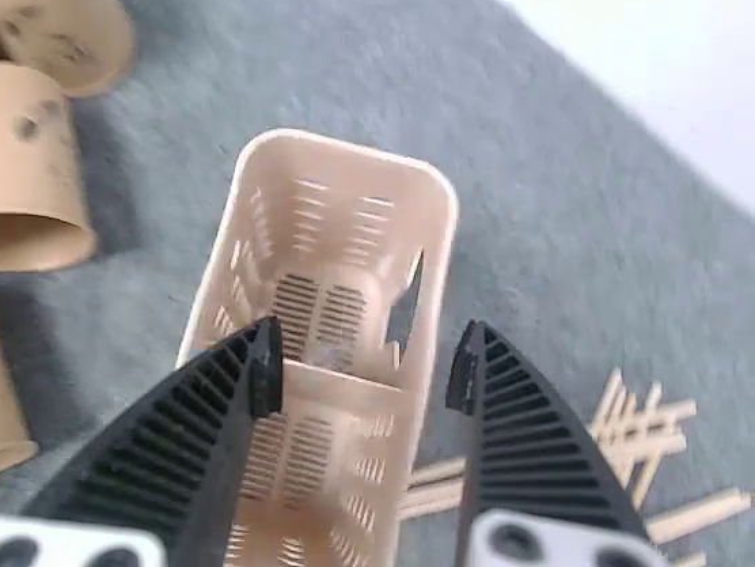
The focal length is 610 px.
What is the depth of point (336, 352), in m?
0.338
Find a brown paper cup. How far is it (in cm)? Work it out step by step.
Pixel: (23, 176)
Edge pixels: (8, 63), (8, 269)
Span in the image = 269 - 63 = 206 px
Physical span ~ 11.3 cm
Depth = focal length * physical span / span in the image = 610 * 11.3 / 206 = 33.5 cm
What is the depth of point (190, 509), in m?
0.084
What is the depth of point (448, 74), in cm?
44.2
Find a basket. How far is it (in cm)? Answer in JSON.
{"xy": [310, 486], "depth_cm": 32.3}
